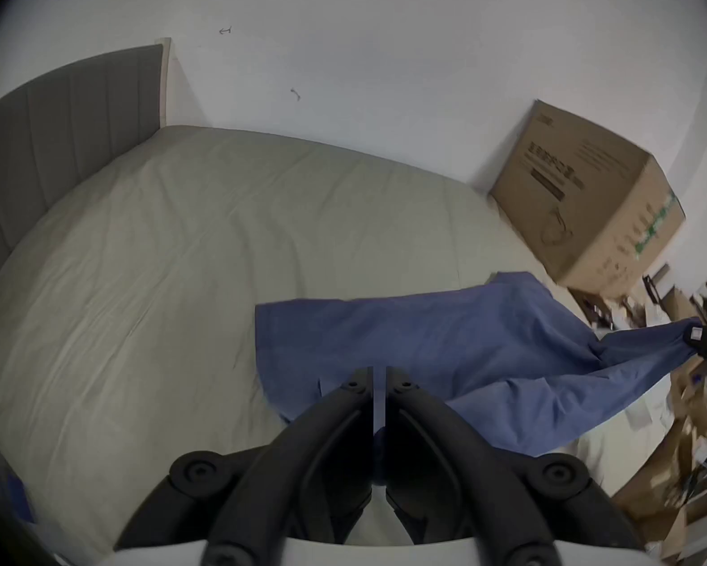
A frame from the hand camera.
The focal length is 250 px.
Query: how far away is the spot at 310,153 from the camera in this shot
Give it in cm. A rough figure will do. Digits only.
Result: 75
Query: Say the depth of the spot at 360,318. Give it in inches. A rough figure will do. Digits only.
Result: 14
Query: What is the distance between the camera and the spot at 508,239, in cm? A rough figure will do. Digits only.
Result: 70
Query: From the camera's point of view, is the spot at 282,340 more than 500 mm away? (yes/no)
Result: No
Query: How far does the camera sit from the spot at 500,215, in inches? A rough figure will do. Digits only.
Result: 33
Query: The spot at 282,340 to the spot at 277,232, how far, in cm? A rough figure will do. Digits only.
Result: 22
